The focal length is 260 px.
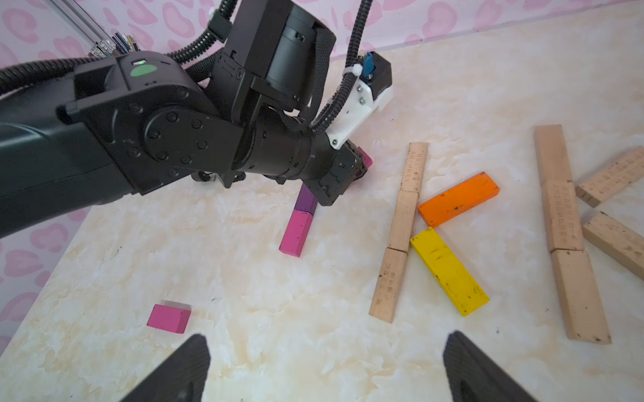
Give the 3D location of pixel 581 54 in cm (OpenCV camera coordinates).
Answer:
(36.3, -19.1, 36.2)

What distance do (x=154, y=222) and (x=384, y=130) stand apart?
45.5 centimetres

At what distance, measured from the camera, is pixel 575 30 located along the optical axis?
384mm

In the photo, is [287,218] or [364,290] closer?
[364,290]

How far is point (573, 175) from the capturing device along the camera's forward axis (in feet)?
0.969

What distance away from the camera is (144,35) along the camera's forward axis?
2.090 ft

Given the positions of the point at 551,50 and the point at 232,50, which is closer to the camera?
the point at 232,50

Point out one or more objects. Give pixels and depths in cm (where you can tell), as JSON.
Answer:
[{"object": "yellow block", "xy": [448, 276], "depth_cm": 27.8}, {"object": "laid pink block", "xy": [296, 233], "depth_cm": 36.4}, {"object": "purple block", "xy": [305, 201]}, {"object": "orange block", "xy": [459, 198], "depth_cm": 31.2}]

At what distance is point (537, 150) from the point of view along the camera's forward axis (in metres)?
0.313

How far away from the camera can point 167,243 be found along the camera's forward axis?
459 millimetres

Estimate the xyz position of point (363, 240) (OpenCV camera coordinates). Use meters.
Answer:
(0.056, 0.049, 0.343)

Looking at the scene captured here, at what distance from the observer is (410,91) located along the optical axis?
434mm

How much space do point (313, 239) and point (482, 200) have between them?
218 millimetres

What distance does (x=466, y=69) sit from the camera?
41.7cm

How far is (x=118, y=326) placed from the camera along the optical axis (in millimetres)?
410

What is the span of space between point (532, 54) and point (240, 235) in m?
0.517

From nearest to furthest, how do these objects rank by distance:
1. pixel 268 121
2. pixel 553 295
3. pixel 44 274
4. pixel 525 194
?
pixel 268 121, pixel 553 295, pixel 525 194, pixel 44 274

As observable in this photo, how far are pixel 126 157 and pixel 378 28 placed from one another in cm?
51.6
